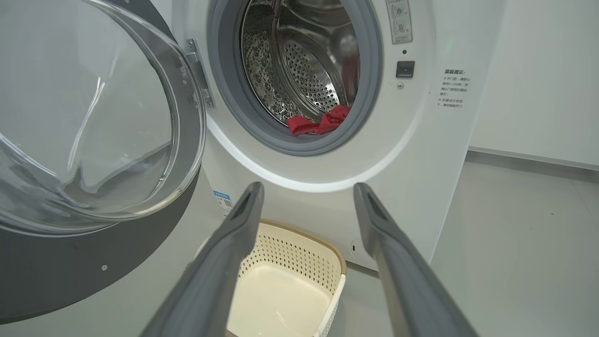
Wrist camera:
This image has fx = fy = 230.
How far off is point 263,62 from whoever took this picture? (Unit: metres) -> 0.670 m
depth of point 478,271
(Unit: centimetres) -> 50.9 cm
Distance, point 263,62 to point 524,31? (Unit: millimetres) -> 725 mm
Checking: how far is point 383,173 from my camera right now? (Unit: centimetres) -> 36.7 cm
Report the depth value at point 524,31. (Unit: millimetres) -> 593 mm
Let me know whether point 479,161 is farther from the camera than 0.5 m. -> Yes
